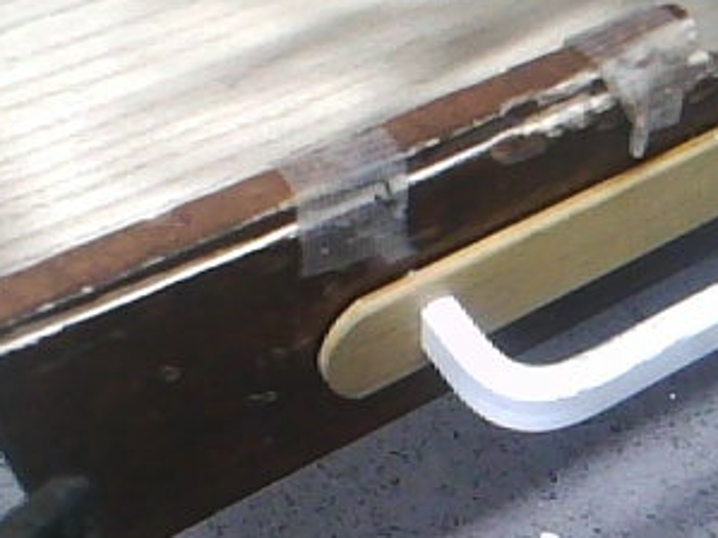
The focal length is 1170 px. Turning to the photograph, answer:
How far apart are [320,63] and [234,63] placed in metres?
0.02

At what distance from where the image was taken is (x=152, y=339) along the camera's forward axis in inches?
7.36

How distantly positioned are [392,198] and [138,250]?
0.04 metres

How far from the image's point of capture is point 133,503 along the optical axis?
217 millimetres

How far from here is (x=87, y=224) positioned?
27.7 cm

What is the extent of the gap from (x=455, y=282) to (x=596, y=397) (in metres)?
0.03

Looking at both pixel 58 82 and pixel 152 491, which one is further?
pixel 58 82

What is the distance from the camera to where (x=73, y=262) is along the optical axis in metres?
0.18

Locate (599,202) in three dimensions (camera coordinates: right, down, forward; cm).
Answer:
(4.5, -1.2, 21.7)

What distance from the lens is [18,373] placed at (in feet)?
0.58

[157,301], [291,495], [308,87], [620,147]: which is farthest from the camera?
[291,495]

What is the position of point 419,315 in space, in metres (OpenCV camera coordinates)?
(0.011, 0.009, 0.214)

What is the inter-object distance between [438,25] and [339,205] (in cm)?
13.8

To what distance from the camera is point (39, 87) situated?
1.008 ft

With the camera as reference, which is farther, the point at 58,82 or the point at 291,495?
the point at 291,495

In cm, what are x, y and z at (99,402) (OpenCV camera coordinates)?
(-4.1, 2.1, 19.2)

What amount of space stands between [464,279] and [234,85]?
11.0 centimetres

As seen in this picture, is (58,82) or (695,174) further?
(58,82)

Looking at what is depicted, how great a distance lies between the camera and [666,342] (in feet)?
0.68

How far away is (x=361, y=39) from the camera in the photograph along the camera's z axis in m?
0.31

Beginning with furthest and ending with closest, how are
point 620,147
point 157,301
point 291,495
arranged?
point 291,495, point 620,147, point 157,301

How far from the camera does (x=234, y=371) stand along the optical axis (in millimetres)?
204

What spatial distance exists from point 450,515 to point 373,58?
13.8 centimetres
